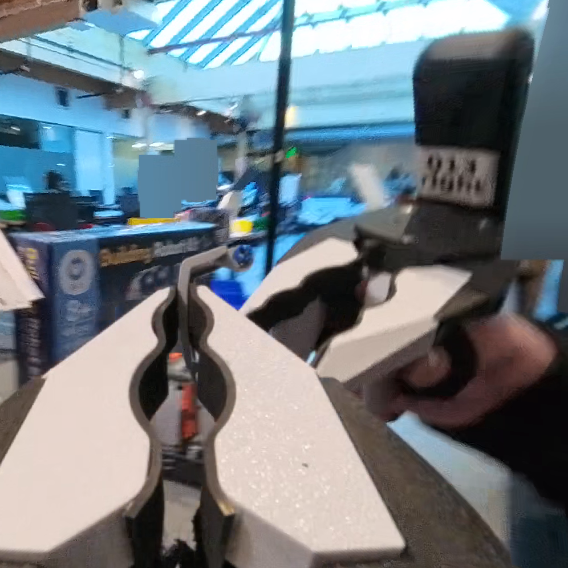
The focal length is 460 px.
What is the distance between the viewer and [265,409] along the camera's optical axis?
86mm

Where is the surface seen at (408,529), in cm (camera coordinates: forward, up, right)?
(6.8, -3.6, 1.7)

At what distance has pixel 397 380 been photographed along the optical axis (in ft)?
0.730

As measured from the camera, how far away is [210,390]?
0.333 ft

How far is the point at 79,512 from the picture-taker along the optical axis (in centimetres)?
5.9

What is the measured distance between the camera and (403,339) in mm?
185

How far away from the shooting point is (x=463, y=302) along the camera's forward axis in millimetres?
203

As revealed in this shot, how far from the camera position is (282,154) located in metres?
1.762

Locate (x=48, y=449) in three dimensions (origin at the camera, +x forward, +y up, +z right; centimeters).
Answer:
(6.9, -2.8, -4.0)

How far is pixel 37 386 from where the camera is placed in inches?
3.24

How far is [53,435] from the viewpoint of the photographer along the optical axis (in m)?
0.071
